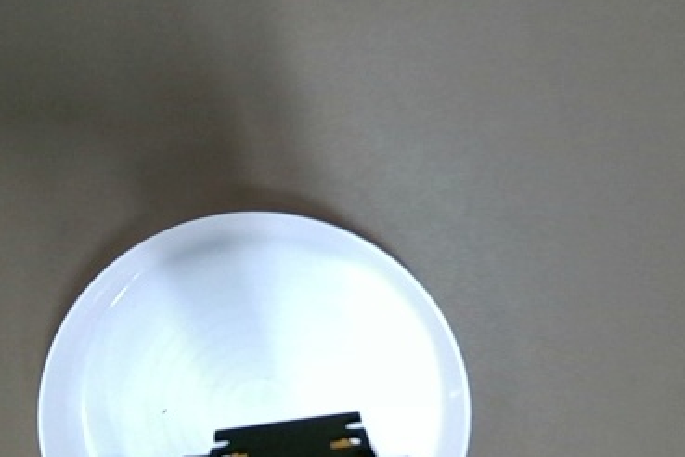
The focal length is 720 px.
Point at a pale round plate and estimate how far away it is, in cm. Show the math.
Location: (240, 320)
Edge pixels: (41, 383), (460, 355)
Size in the image = √((460 − 41)² + (383 − 355)²) = 420 px
Real size ≈ 17.9 cm
Depth = focal length × real size / size in the image = 720 × 17.9 / 420 = 30.7 cm
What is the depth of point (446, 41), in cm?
30.8
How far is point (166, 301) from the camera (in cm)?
31.1
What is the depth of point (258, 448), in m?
0.150
